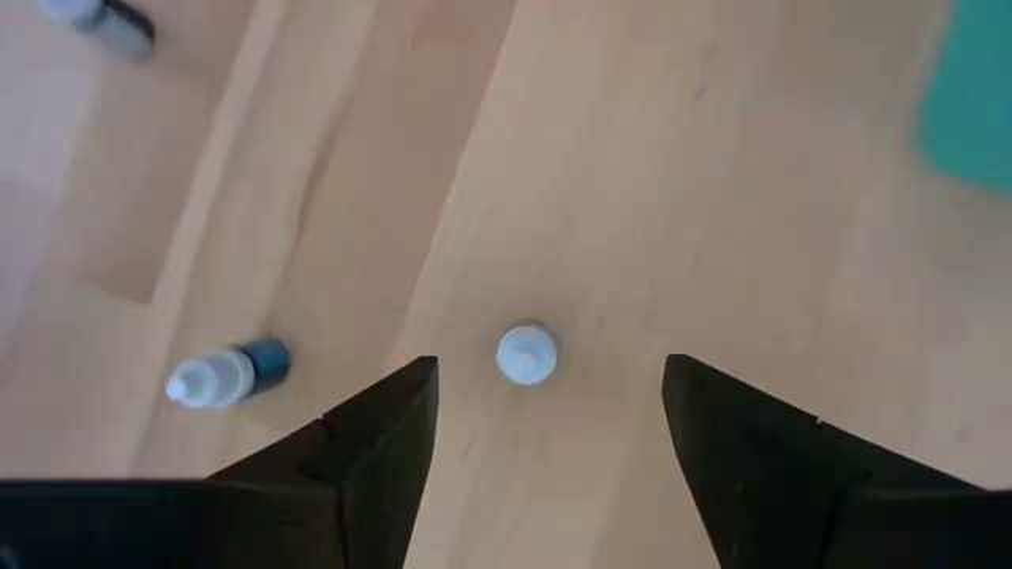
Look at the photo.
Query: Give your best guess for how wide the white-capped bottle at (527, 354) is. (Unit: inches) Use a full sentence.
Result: The white-capped bottle at (527, 354) has a width of 0.8 inches.
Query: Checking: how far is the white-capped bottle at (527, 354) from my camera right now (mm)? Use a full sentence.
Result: The distance from the camera to the white-capped bottle at (527, 354) is 161 millimetres.
